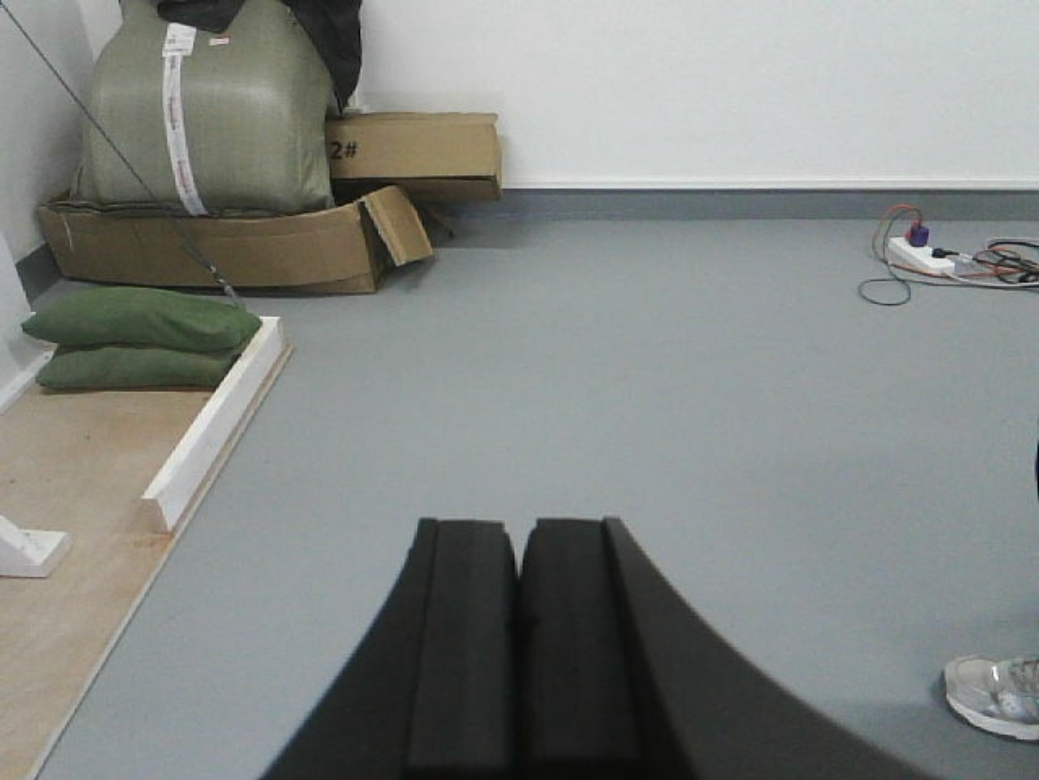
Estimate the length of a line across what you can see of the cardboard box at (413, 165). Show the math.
Physical size: about 24.6 cm
Edge pixels: (413, 198), (414, 113)
Size in pixels = sqrt((414 - 413)^2 + (198 - 113)^2) = 85 px
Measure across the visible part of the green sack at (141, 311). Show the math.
Physical size: about 12.8 cm
Edge pixels: (140, 345), (142, 288)
Size in pixels = sqrt((142 - 140)^2 + (345 - 288)^2) = 57 px
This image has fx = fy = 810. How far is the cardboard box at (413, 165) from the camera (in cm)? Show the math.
Distance = focal length * physical size / size in pixels = 810 * 24.6 / 85 = 234.4 cm
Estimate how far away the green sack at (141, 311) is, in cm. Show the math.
Distance = focal length * physical size / size in pixels = 810 * 12.8 / 57 = 181.9 cm
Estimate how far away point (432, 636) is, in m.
0.103
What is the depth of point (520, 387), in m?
1.819
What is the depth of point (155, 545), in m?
1.394
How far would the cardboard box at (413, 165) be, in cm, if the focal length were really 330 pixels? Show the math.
Distance = focal length * physical size / size in pixels = 330 * 24.6 / 85 = 95.5 cm
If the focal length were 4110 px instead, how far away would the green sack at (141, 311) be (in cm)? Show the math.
Distance = focal length * physical size / size in pixels = 4110 * 12.8 / 57 = 922.9 cm
